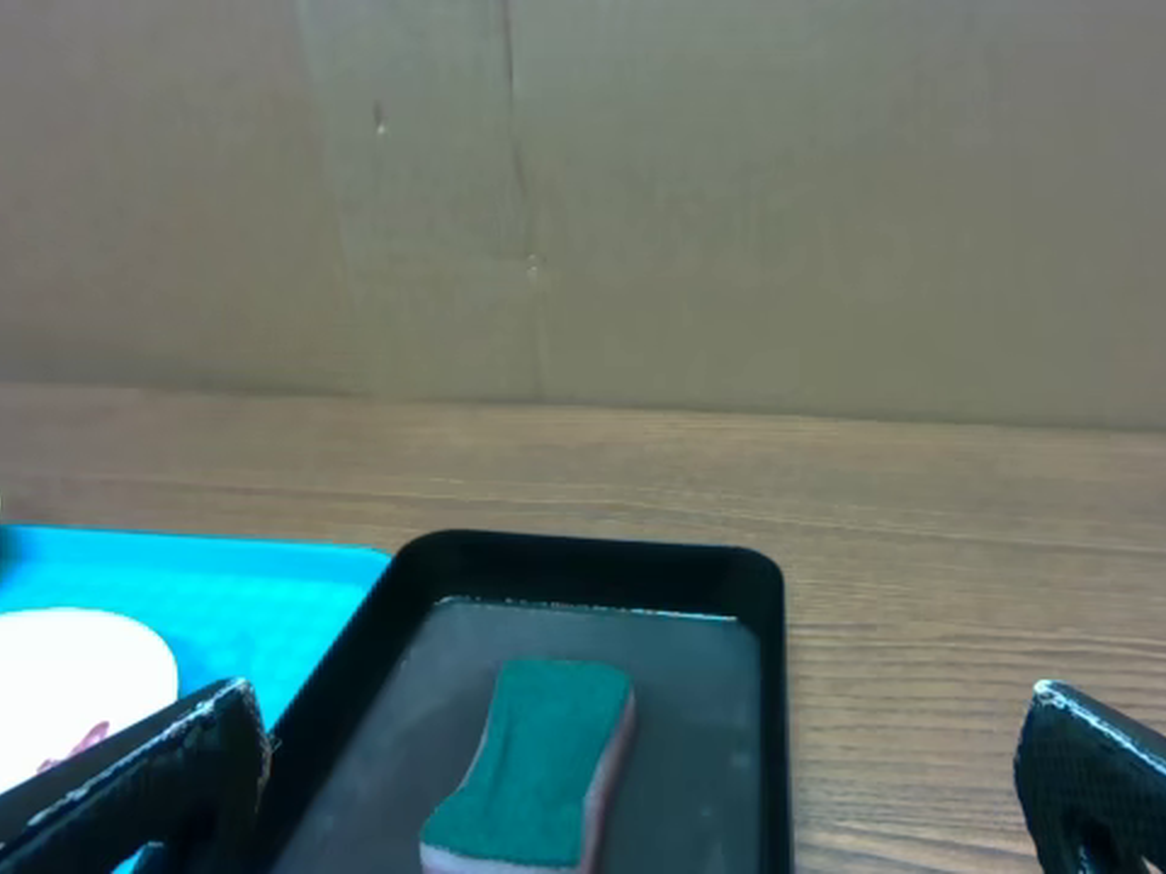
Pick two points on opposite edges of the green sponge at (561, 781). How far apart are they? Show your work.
Real size ≈ 4.9 cm
Endpoints: (477, 757), (608, 795)
Size in the image = sqrt((608 - 477)^2 + (795 - 757)^2) = 136 px
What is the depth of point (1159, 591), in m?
0.410
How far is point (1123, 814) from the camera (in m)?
0.075
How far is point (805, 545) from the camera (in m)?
0.459
